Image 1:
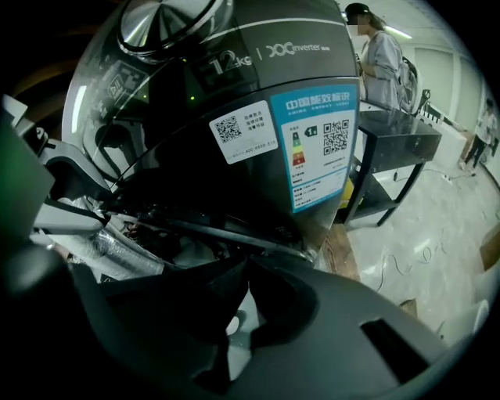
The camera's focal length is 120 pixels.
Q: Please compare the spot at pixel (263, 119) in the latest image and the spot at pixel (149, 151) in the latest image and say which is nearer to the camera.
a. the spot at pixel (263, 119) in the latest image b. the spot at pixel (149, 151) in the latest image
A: a
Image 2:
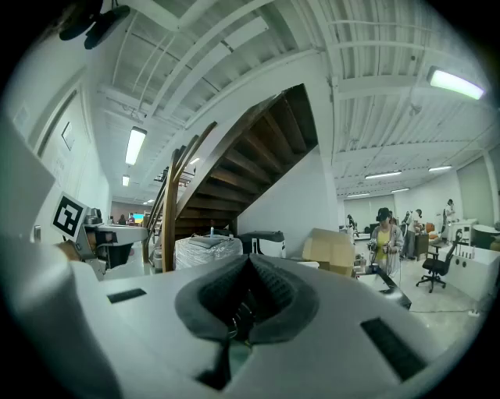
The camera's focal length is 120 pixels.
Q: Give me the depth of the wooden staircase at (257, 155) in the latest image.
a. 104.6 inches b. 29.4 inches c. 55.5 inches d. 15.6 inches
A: c
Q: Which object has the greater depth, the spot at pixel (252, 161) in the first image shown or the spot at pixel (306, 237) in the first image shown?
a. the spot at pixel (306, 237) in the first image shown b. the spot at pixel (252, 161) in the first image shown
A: a
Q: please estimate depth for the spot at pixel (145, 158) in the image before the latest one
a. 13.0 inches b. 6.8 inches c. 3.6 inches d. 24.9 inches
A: c
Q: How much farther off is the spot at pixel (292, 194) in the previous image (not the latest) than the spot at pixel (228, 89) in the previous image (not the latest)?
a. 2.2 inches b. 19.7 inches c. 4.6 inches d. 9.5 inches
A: a
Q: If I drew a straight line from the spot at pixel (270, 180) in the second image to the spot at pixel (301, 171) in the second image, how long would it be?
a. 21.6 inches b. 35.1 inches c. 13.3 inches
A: a
